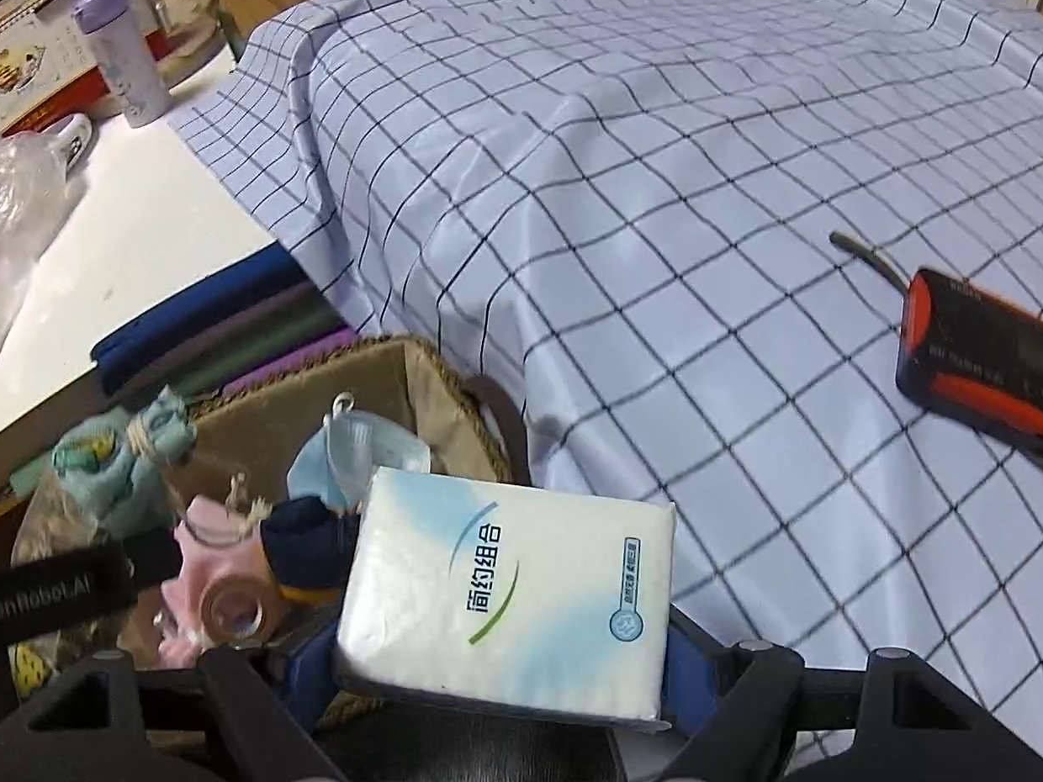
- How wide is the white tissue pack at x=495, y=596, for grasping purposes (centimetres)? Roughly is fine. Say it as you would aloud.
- Four centimetres
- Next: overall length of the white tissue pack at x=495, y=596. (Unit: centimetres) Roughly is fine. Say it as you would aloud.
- Six centimetres
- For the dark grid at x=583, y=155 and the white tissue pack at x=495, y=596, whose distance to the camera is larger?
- The dark grid
